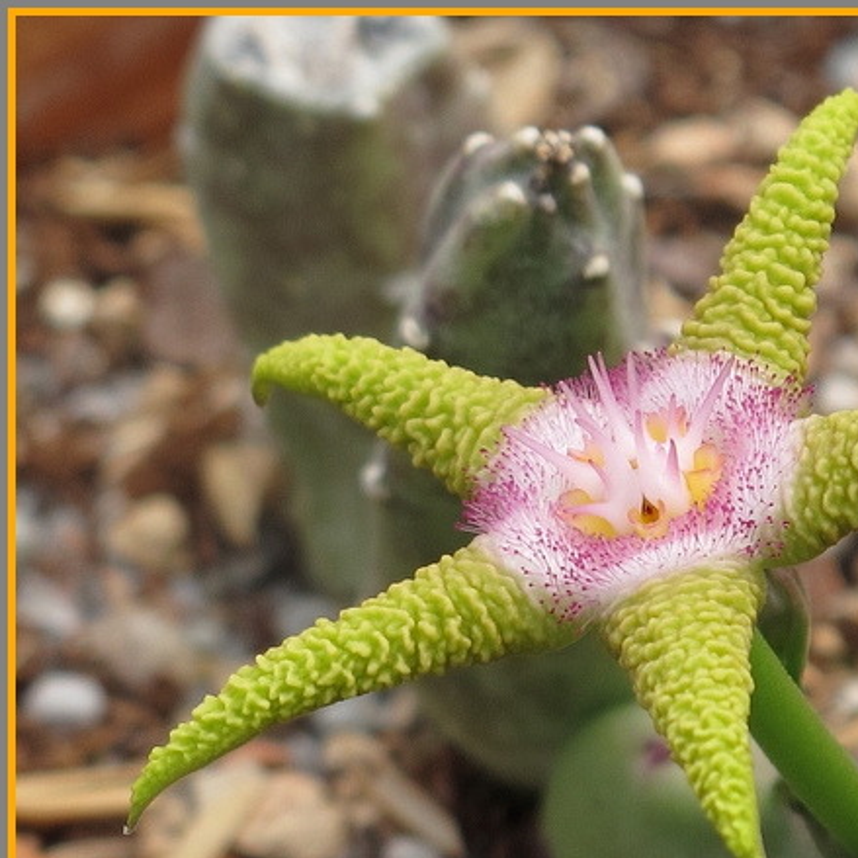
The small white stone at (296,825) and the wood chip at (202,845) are 4 mm apart.
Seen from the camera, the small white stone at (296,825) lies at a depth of 109 mm.
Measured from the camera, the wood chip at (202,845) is 109 mm away.
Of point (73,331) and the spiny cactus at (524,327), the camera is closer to the spiny cactus at (524,327).
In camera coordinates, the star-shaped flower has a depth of 79 mm.
